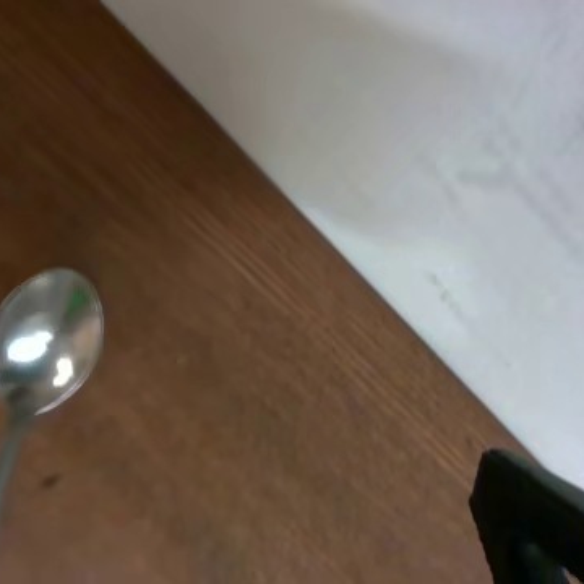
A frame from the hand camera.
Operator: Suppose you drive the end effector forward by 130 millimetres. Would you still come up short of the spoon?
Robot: nope
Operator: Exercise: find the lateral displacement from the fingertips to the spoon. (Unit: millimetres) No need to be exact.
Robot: left: 51
